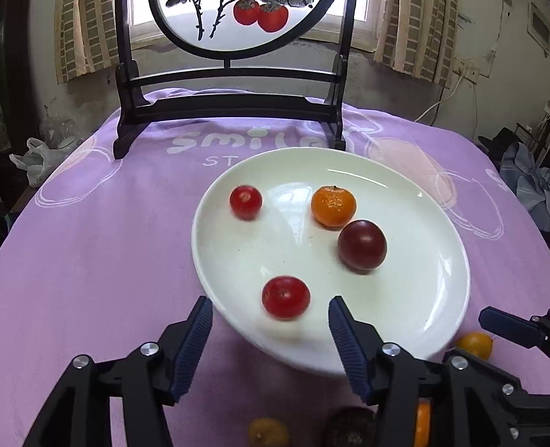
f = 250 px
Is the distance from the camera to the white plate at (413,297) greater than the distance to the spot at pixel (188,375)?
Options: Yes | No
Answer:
Yes
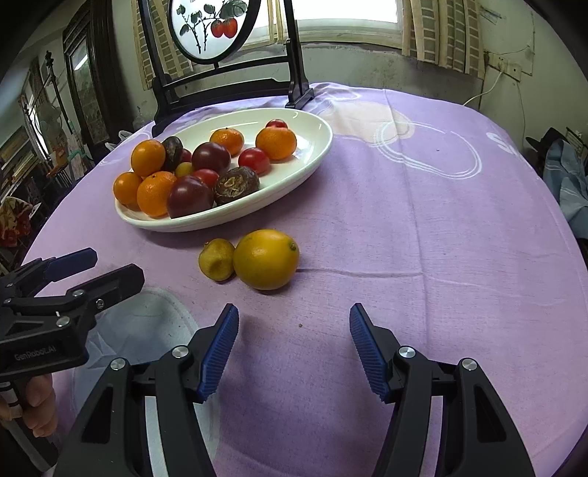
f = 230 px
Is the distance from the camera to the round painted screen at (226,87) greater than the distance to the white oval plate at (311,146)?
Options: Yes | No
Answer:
Yes
